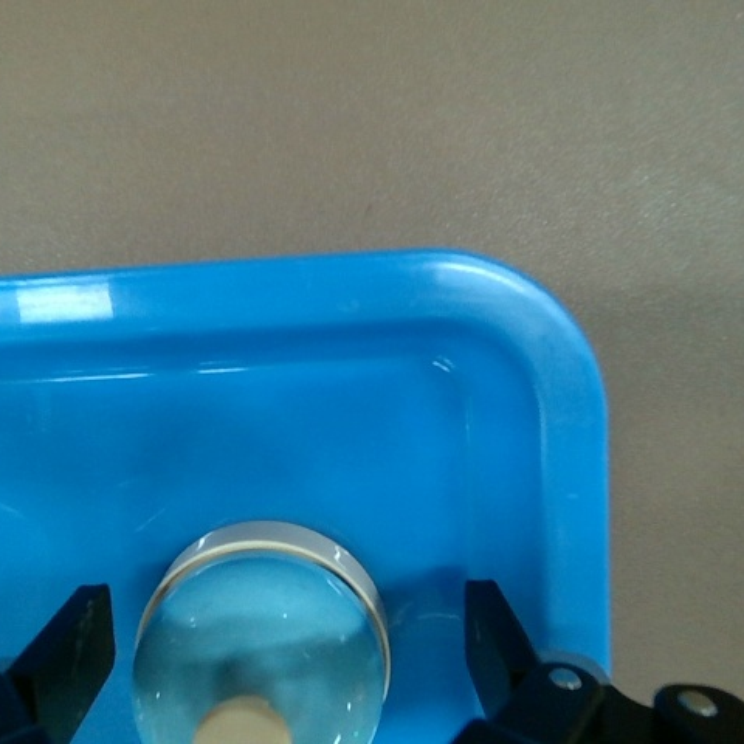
From fingertips to the blue tray @ (x=293, y=281), what's the distance, in m? Answer in a sentence.
That's about 0.089m.
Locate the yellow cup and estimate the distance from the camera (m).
There isn't a yellow cup in this view.
Does this frame include the shiny domed bell? (yes/no)
Yes
